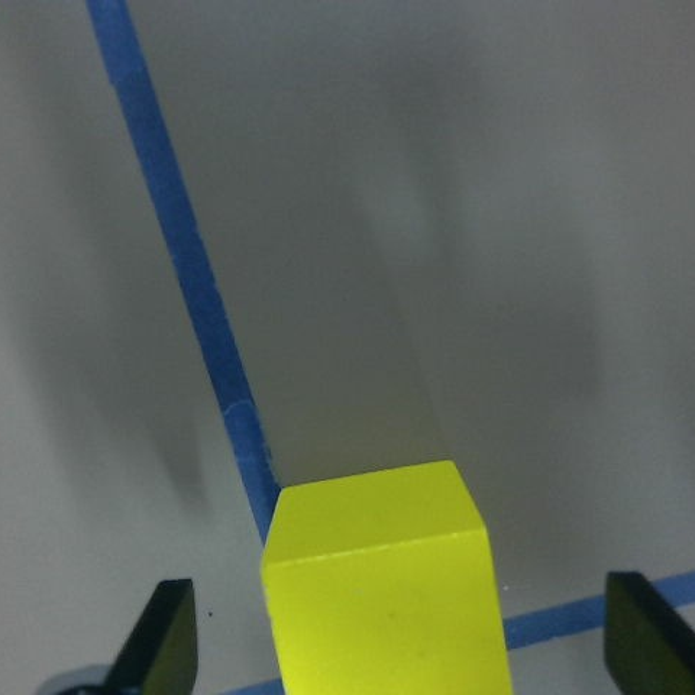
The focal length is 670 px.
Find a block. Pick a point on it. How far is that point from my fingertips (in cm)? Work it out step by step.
Where the fingertips would meet: pixel (396, 591), depth ≈ 16.0 cm
Block: pixel (380, 587), depth ≈ 14.5 cm
Ahead = object depth - fingertip depth = 14.5 - 16.0 = -1.5 cm
Right of the fingertips ≈ -0.5 cm
Down from the fingertips ≈ -0.6 cm
Straight-line distance = sqrt(ahead^2 + right^2 + down^2) = sqrt((-1.5)^2 + (-0.5)^2 + (-0.6)^2) = 1.7 cm
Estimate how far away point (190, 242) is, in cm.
18.3
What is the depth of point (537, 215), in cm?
18.1
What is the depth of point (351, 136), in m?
0.179
